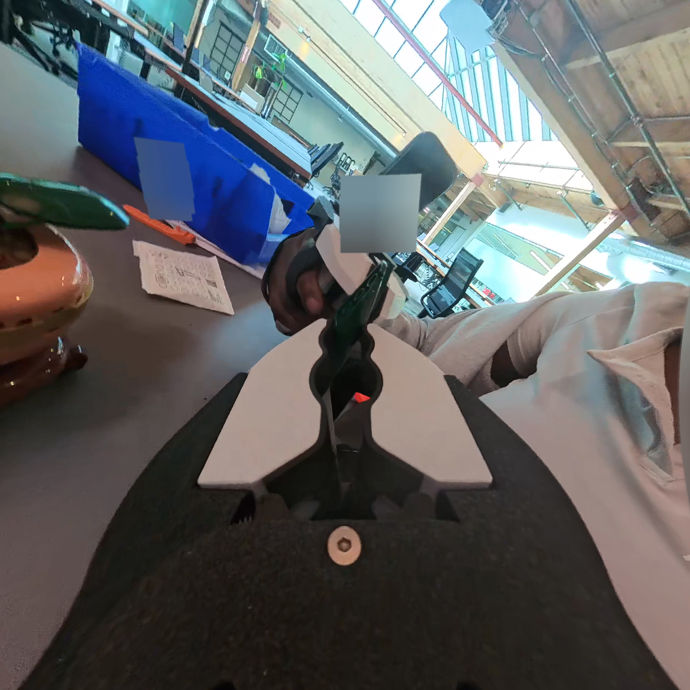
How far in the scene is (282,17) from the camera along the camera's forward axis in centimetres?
482.9

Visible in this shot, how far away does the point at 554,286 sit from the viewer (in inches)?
193.14

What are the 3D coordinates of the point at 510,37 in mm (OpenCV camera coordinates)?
(1794, -3336, 3145)

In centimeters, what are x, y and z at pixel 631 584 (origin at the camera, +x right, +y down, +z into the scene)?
(16.7, 14.0, 16.9)

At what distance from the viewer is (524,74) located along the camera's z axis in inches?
130.77

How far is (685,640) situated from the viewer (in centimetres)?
14.9

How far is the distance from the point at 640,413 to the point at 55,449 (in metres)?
0.37

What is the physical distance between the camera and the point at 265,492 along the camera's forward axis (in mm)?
63

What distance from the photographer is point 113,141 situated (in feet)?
1.16

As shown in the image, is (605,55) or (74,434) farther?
(605,55)

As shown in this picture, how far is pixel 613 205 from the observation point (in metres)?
4.13

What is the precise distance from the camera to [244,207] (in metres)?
0.34

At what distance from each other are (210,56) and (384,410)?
23.832 ft

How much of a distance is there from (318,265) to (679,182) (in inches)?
231.06

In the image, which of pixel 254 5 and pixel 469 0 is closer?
pixel 469 0

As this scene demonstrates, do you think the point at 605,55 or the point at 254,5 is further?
the point at 254,5

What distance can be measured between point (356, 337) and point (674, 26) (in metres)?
4.24
